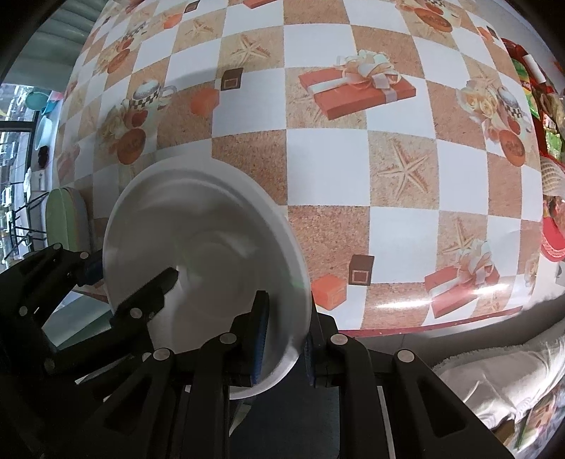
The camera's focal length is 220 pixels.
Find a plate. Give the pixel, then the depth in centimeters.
column 198, row 219, 13.3 cm
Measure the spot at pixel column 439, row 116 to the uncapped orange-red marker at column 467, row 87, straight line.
uncapped orange-red marker not visible
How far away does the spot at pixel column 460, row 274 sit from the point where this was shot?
16.1 cm
